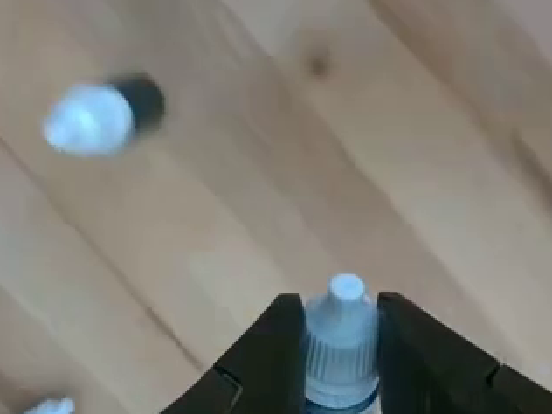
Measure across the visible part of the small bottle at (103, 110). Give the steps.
Real size ≈ 1.9 cm
Edge pixels: (99, 85), (111, 153)
Size in the image = √((111 − 99)² + (153 − 85)²) = 69 px
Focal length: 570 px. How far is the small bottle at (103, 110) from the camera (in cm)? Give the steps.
Distance = focal length × real size / size in the image = 570 × 1.9 / 69 = 15.7 cm
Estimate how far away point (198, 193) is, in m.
0.189
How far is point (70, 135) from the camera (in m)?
0.139
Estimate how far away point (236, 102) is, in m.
0.176
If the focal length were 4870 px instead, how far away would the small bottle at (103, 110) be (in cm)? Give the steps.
Distance = focal length × real size / size in the image = 4870 × 1.9 / 69 = 134.1 cm
